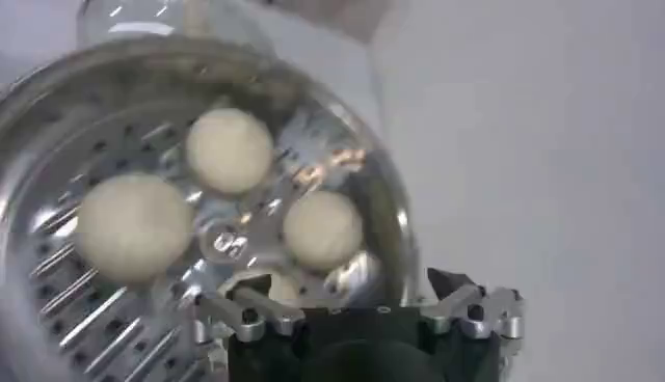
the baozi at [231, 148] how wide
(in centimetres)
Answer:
7.0 centimetres
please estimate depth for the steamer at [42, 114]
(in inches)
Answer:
8.5 inches
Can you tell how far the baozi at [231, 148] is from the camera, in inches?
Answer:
10.7 inches
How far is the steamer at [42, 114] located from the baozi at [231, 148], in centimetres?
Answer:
12.1 centimetres
